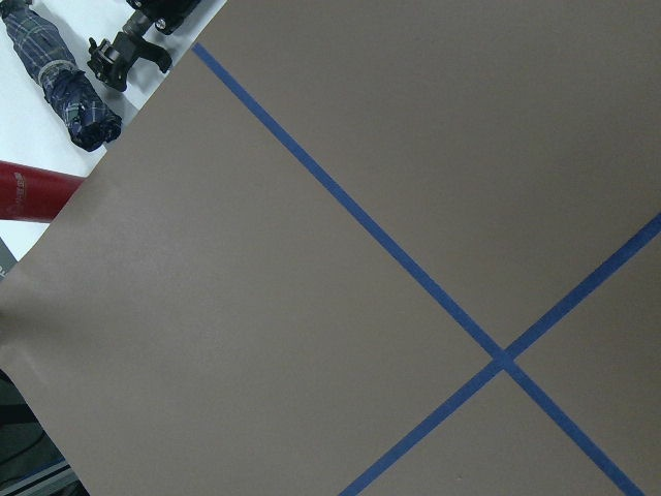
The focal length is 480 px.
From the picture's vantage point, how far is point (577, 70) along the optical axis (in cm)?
36.2

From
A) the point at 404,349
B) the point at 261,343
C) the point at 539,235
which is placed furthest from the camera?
the point at 261,343

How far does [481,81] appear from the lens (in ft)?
1.25

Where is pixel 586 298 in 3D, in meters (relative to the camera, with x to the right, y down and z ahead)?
(0.190, 0.035, 0.357)

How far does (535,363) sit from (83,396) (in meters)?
0.43

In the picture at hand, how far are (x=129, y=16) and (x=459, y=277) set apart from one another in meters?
0.52

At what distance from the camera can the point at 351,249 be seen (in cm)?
41.1

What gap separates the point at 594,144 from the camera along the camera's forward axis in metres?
0.36

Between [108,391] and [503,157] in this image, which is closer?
[503,157]

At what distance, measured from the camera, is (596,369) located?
35.5 cm

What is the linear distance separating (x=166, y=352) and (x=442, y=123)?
0.33 m

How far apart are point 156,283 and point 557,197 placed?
0.36m

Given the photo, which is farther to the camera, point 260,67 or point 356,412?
point 260,67

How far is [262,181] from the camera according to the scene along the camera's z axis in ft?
1.43

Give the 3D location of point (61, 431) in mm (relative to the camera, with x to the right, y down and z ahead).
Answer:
(-281, 188, 499)

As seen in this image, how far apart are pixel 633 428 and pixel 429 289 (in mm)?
176

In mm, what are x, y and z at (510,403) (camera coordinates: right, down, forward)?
(139, 118, 372)

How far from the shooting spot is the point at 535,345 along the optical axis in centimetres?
36.7

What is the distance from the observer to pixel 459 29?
0.39 metres

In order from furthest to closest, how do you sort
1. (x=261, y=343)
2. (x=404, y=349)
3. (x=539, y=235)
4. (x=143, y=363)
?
(x=143, y=363) > (x=261, y=343) > (x=404, y=349) > (x=539, y=235)

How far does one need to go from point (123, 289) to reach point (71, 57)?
33.2 centimetres

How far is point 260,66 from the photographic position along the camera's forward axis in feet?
1.44

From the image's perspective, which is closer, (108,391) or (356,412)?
(356,412)
